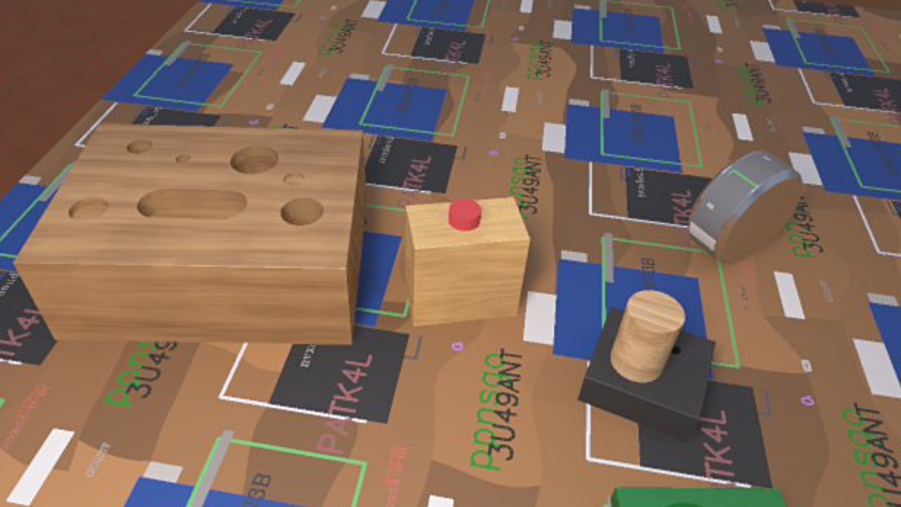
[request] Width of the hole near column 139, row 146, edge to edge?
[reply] 1.8 centimetres
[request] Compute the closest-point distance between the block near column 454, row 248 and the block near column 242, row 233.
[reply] 3.5 centimetres
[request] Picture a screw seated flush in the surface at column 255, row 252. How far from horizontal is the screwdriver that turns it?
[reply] 90 deg
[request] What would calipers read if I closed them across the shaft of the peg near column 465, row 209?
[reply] 2.1 centimetres
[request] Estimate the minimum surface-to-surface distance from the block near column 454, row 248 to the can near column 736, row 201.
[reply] 14.2 centimetres
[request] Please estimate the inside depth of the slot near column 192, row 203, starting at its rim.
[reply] 1.8 centimetres
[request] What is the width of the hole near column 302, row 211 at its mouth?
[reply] 2.8 centimetres
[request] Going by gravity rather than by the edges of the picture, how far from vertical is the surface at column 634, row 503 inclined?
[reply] 90 deg
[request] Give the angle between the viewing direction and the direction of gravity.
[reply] 46 deg
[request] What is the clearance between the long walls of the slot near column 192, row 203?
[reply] 3.1 centimetres
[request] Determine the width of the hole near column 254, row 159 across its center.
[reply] 3.4 centimetres
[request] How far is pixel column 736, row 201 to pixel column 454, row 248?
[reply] 21.0 centimetres
